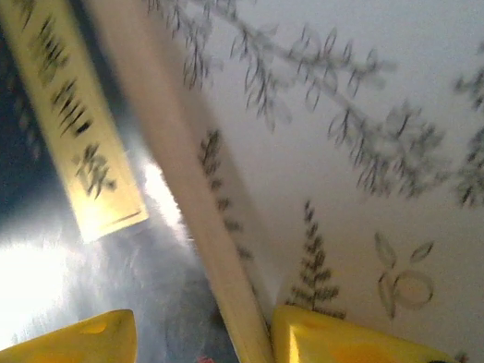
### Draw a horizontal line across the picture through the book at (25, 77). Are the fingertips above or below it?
Below

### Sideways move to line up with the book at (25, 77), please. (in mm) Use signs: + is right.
-55

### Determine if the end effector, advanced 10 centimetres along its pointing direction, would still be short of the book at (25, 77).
No

